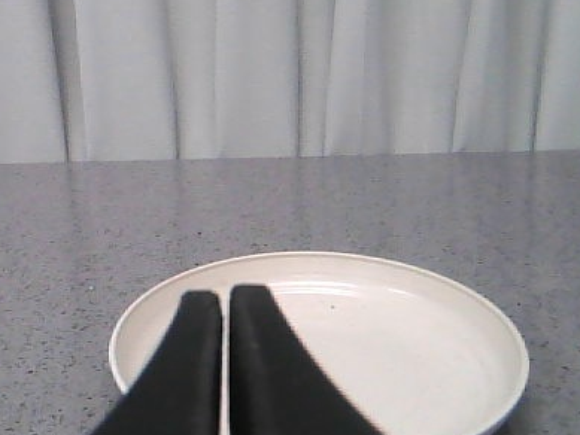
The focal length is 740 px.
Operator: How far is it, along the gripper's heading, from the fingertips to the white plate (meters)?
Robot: 0.201 meters
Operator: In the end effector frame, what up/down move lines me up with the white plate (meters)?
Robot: down 0.159 meters
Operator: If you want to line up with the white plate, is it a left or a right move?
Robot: right
